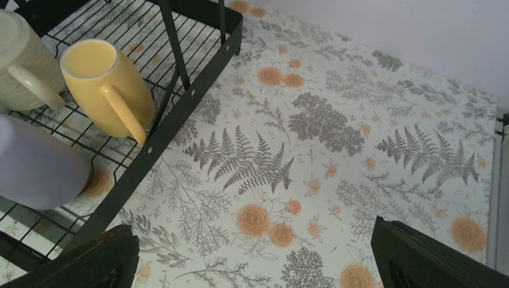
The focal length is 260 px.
Q1. Suppose the arm on whichever side of the frame is closer handles the yellow cup at (x=107, y=86). Is that the left-side arm?
A1. yes

Q2. In a vertically flipped version of this photo, is the cream-white mug at (x=32, y=82) on the left or right?
A2. left

Q3. Would the yellow cup at (x=107, y=86) survive a crop that discards the right half of the image?
A3. yes

